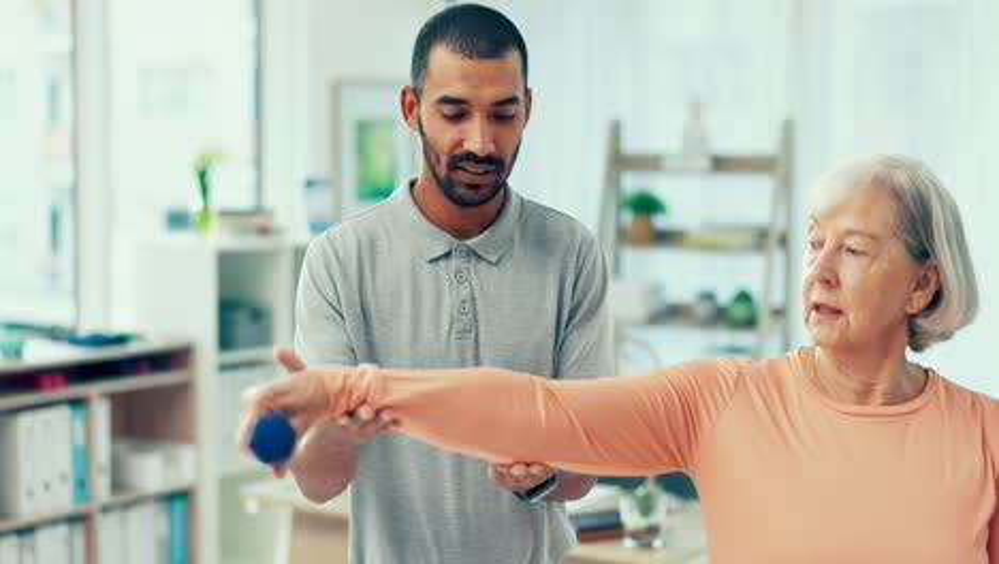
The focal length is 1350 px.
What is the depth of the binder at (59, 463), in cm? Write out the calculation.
Edge pixels: (57, 405), (59, 509)
Physical size ≈ 31.3 cm
Size in the image = √((59 − 57)² + (509 − 405)²) = 104 px
Depth = focal length × physical size ÷ size in the image = 1350 × 31.3 ÷ 104 = 406.3 cm
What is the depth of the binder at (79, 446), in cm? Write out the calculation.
Edge pixels: (78, 401), (80, 503)
Physical size ≈ 31.5 cm
Size in the image = √((80 − 78)² + (503 − 401)²) = 102 px
Depth = focal length × physical size ÷ size in the image = 1350 × 31.5 ÷ 102 = 416.9 cm
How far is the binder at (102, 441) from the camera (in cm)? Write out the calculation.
Edge pixels: (102, 396), (103, 499)
Physical size ≈ 32.0 cm
Size in the image = √((103 − 102)² + (499 − 396)²) = 103 px
Depth = focal length × physical size ÷ size in the image = 1350 × 32.0 ÷ 103 = 419.4 cm
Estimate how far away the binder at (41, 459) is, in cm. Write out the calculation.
Edge pixels: (43, 408), (43, 511)
Physical size ≈ 30.9 cm
Size in the image = 511 − 408 = 103 px
Depth = focal length × physical size ÷ size in the image = 1350 × 30.9 ÷ 103 = 405.0 cm
